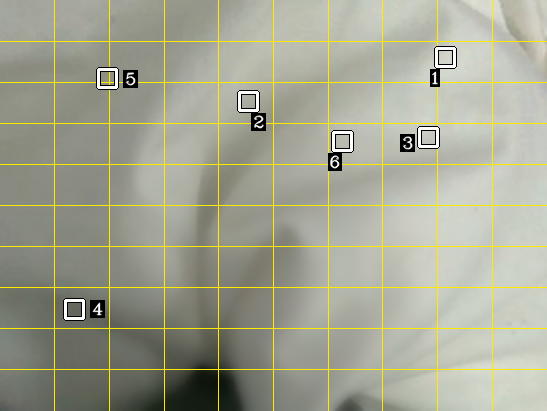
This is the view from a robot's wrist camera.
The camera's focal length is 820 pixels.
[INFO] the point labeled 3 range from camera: 109 mm.
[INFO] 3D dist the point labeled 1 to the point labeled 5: 46 mm.
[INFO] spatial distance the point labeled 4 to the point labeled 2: 38 mm.
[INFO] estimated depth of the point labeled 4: 115 mm.
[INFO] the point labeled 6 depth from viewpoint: 107 mm.
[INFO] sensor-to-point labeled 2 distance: 112 mm.
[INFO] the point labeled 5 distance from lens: 114 mm.
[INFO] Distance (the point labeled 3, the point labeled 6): 12 mm.
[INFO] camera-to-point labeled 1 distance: 113 mm.
